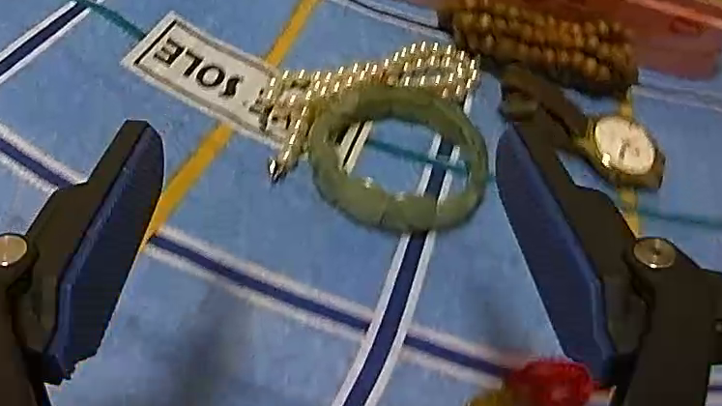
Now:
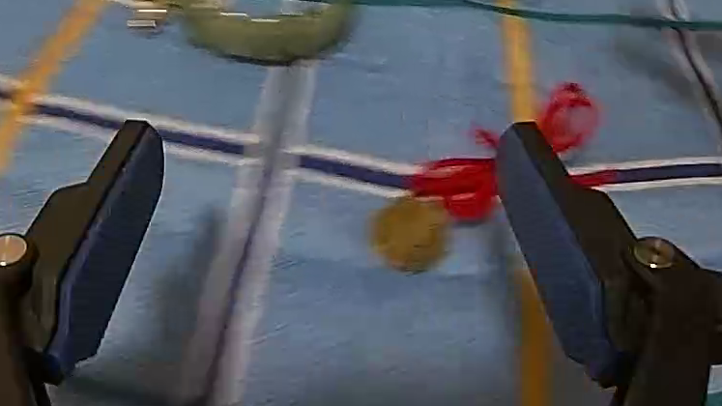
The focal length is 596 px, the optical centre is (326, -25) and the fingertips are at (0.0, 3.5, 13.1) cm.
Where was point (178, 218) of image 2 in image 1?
[282, 381]
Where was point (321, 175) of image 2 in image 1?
[426, 357]
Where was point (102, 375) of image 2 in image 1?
out of view
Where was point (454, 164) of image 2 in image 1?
[555, 364]
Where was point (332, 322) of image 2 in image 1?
out of view
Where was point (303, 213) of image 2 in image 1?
[402, 391]
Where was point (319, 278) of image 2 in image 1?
out of view
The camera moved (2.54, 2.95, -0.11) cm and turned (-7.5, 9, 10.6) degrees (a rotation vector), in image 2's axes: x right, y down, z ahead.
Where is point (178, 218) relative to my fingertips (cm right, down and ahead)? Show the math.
Same point in image 1: (282, 381)
Lens distortion: too large to triangulate
Estimated depth ≈ 15.2 cm
Right of the camera ≈ -4.1 cm
Down from the camera ≈ 6.7 cm
Offset = (right, down, depth) - fingertips = (-4.1, 6.7, 15.2) - (0.0, 3.5, 13.1) = (-4.1, 3.2, 2.1) cm
Between the fingers? no
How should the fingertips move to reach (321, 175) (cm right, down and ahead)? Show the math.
Same point in image 1: (426, 357)
Lens distortion: too large to triangulate
Estimated depth ≈ 16.9 cm
Right of the camera ≈ -0.1 cm
Down from the camera ≈ 5.9 cm
Offset = (right, down, depth) - fingertips = (-0.1, 5.9, 16.9) - (0.0, 3.5, 13.1) = (-0.1, 2.4, 3.8) cm
Between the fingers? no
